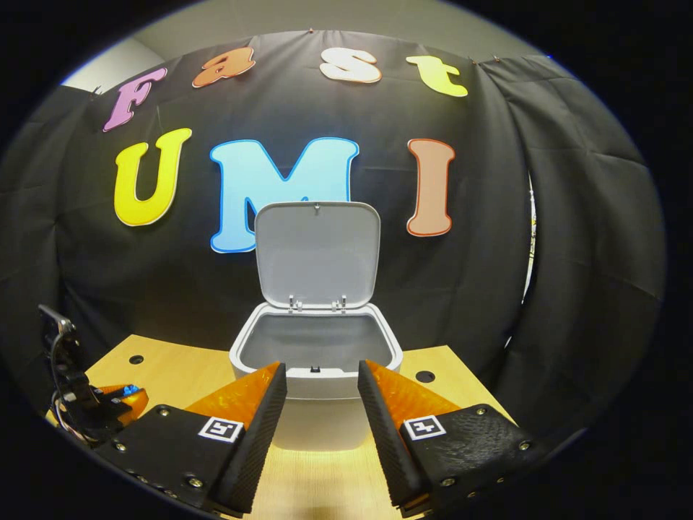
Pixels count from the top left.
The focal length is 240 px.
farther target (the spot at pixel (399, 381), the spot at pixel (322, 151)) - The spot at pixel (322, 151)
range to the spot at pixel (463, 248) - 0.62 m
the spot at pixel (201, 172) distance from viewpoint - 0.44 m
